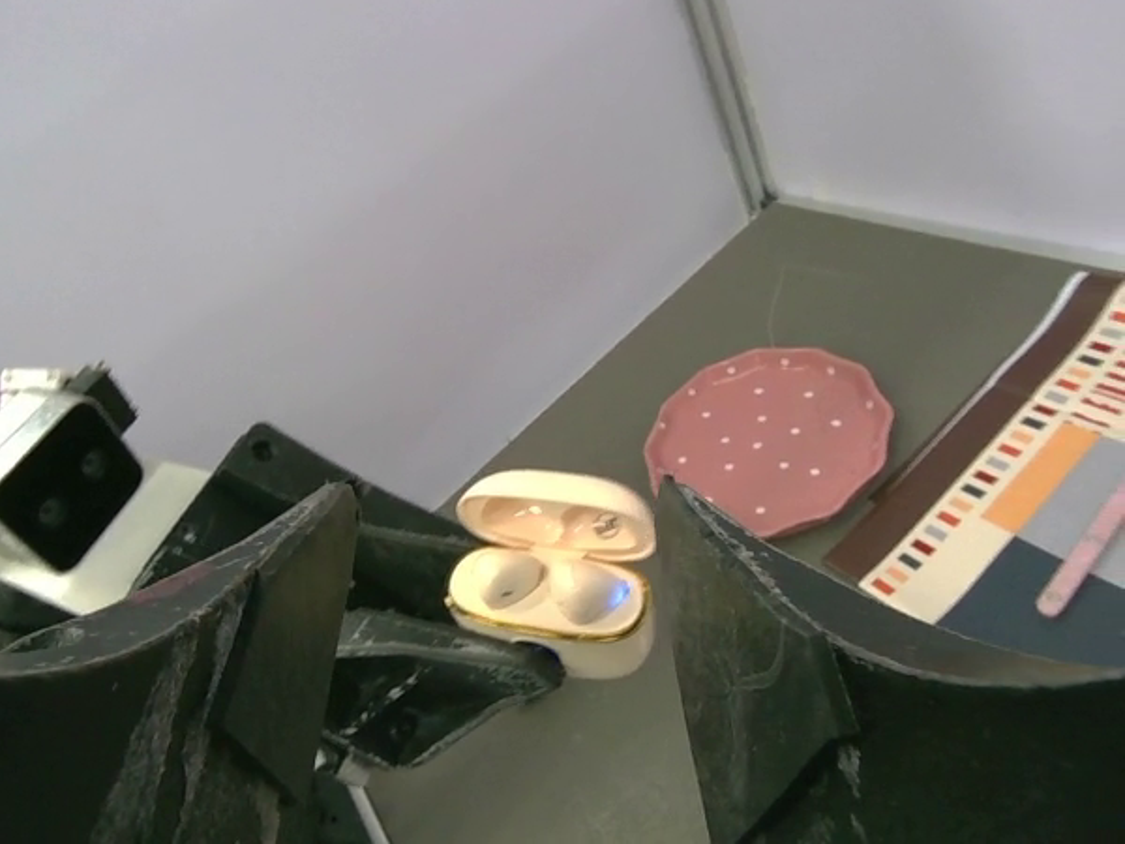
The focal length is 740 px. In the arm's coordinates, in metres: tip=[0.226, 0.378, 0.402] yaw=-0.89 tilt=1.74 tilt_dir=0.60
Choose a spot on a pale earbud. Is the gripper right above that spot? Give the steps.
Pale earbud: pixel (585, 589)
Spot straight below the gripper: (591, 622)
Gap right in the picture ≈ 0.000 m
Gap up in the picture ≈ 0.006 m
Picture right, in the arm's axes = (cos(yaw), sin(yaw)) = (cos(-0.89), sin(-0.89)) = (0.629, -0.777)
Picture up, in the arm's axes = (-sin(yaw), cos(yaw)) = (0.777, 0.629)
Move = gap right × picture right + gap up × picture up = 0.000 × (0.629, -0.777) + 0.006 × (0.777, 0.629) = (0.005, 0.004) m
Target = tip + move = (0.226, 0.378) + (0.005, 0.004) = (0.231, 0.382) m
Distance to move = √(0.005² + 0.004²) = 0.006 m
Lined up (within 0.02 m)? 0.006 < 0.02, so yes
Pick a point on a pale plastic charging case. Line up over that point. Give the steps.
Pale plastic charging case: pixel (559, 516)
Spot straight below the gripper: (591, 622)
Gap right in the picture ≈ -0.003 m
Gap up in the picture ≈ 0.025 m
Picture right, in the arm's axes = (cos(yaw), sin(yaw)) = (cos(-0.89), sin(-0.89)) = (0.629, -0.777)
Picture up, in the arm's axes = (-sin(yaw), cos(yaw)) = (0.777, 0.629)
Move = gap right × picture right + gap up × picture up = -0.003 × (0.629, -0.777) + 0.025 × (0.777, 0.629) = (0.018, 0.018) m
Target = tip + move = (0.226, 0.378) + (0.018, 0.018) = (0.244, 0.396) m
Distance to move = √(0.018² + 0.018²) = 0.025 m
Lined up already (within 0.02 m)? 0.025 ≥ 0.02, so no
